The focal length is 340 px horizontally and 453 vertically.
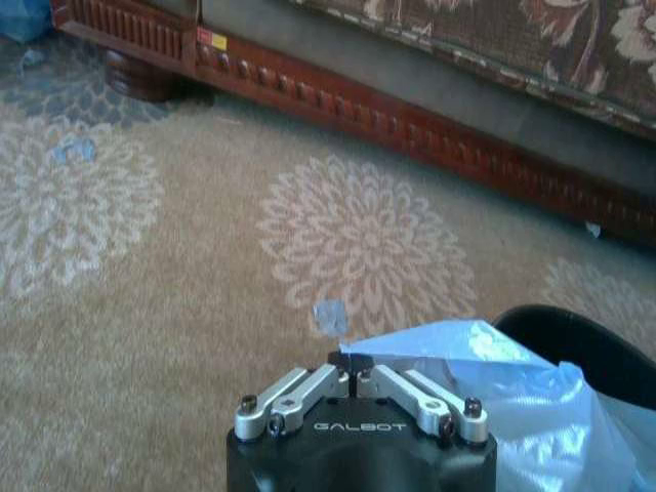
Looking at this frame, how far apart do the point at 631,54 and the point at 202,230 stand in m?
0.749

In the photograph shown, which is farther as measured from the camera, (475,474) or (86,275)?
(86,275)

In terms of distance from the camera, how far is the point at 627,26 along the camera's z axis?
539mm

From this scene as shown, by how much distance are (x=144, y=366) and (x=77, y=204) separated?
25.4 centimetres

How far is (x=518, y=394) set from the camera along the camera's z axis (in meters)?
0.163

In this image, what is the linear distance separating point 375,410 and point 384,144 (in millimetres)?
645

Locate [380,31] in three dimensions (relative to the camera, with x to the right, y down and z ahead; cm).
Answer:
(8.0, -27.5, 55.9)

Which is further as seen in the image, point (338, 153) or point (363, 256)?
point (338, 153)

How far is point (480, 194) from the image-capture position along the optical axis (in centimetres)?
91.5

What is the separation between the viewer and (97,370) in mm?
388

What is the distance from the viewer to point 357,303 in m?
0.564

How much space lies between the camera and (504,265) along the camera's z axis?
2.473 feet

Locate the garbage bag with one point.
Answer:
(513, 406)

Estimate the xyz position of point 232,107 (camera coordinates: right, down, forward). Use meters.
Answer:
(-0.246, -0.261, 0.812)

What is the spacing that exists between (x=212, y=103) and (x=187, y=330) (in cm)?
49.8

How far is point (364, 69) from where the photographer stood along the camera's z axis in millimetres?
666

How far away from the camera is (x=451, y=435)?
4.73 inches

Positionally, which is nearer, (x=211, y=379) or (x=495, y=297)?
(x=211, y=379)
